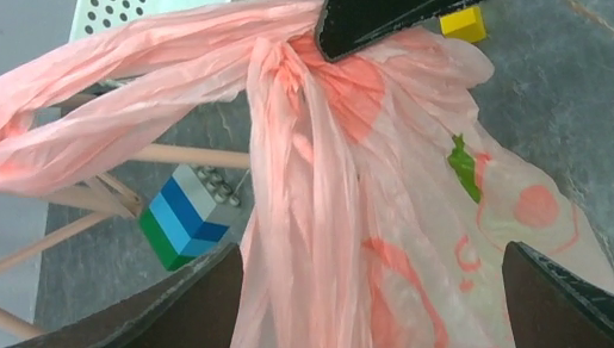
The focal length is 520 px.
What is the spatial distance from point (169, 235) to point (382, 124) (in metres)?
0.314

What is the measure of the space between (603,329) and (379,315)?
4.30 inches

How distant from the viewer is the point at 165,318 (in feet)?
0.319

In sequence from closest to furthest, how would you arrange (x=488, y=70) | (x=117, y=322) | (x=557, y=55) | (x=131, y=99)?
(x=117, y=322)
(x=131, y=99)
(x=488, y=70)
(x=557, y=55)

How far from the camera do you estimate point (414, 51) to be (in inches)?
8.07

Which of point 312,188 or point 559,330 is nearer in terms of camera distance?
point 559,330

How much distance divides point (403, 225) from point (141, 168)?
42.6 centimetres

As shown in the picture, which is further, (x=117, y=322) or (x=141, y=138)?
(x=141, y=138)

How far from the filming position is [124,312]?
98 mm

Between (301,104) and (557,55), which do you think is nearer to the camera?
(301,104)

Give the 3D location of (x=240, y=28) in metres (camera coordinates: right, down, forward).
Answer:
(-0.022, -0.051, 0.186)

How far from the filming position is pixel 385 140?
0.196m

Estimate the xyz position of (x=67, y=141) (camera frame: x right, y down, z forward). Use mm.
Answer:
(-71, -10, 165)

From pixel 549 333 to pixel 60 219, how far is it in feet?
2.029

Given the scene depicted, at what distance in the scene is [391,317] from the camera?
0.182 meters

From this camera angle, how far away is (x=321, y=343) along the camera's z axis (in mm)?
167

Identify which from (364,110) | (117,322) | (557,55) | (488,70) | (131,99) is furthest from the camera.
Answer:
(557,55)

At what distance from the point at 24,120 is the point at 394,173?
0.120m

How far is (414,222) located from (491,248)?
55 millimetres

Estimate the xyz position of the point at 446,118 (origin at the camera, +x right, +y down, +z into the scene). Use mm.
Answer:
(60, -24, 217)

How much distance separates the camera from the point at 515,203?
0.230 metres

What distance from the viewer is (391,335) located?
0.596ft

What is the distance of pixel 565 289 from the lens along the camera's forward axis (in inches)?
3.83
